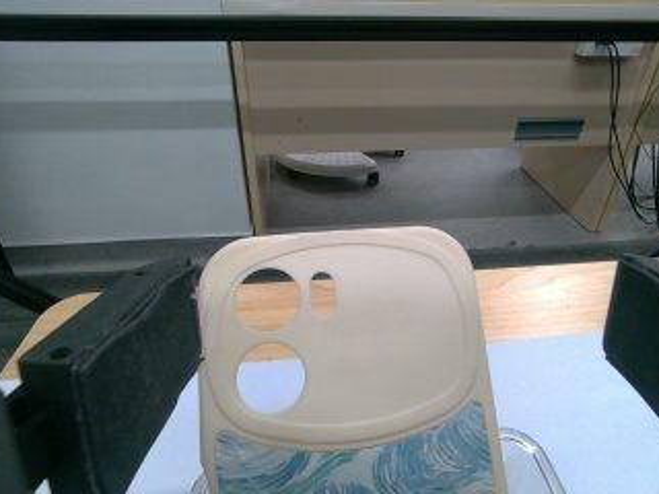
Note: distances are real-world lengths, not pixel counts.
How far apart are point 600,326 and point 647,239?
1.511 meters

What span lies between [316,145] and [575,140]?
81.0 cm

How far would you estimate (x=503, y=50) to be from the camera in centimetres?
117.4

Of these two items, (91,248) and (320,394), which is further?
(91,248)

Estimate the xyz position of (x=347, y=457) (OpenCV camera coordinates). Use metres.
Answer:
(0.005, 0.056, 0.118)

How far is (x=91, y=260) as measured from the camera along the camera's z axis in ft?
4.536

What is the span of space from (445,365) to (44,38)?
953 mm

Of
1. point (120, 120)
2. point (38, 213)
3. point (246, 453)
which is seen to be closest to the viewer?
point (246, 453)

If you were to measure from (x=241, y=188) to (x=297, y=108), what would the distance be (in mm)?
279

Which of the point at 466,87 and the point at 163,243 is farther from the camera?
the point at 163,243

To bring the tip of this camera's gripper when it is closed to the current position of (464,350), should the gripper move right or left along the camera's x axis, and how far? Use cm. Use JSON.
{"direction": "right", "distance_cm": 2.3}

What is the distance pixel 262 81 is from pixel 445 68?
49.5 cm

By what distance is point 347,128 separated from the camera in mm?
1281

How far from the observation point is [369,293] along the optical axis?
5.10 inches

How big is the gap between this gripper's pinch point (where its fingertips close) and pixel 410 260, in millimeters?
22

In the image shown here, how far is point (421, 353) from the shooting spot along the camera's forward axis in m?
0.125

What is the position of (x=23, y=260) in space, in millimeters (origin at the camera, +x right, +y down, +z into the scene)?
(-906, 40, 1367)

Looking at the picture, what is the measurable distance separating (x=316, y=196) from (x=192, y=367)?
170.7 cm

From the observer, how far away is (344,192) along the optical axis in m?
1.812

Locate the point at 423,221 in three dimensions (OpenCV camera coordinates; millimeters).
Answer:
(345, -94, 1624)

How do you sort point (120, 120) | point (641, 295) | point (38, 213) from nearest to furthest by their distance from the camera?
point (641, 295) → point (120, 120) → point (38, 213)

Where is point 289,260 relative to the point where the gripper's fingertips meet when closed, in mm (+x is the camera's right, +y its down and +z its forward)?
(-27, -3, 17)

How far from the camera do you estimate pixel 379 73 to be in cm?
119.2

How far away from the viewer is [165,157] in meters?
1.229

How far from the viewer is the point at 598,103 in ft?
4.193

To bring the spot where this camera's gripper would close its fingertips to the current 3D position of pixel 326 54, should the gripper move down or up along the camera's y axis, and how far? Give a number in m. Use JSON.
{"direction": "up", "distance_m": 0.506}
